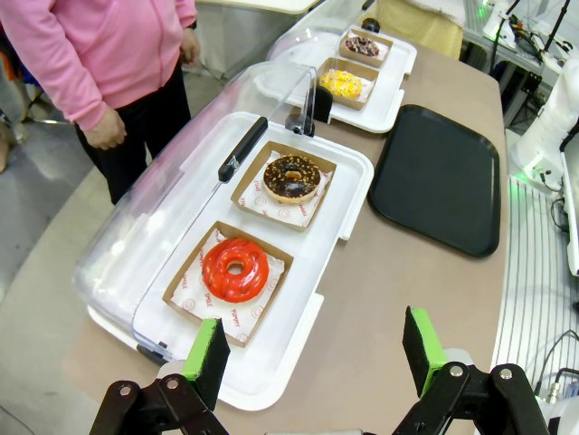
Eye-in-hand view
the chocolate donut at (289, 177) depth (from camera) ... 53 centimeters.
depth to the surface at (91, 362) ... 38 centimeters.
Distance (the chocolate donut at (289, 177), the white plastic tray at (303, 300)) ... 20 centimeters.
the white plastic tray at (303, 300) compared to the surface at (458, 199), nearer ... The white plastic tray at (303, 300).
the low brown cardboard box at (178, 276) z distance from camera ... 43 centimeters.
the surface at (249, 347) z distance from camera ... 41 centimeters.
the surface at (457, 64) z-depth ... 86 centimeters.
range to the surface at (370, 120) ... 66 centimeters.
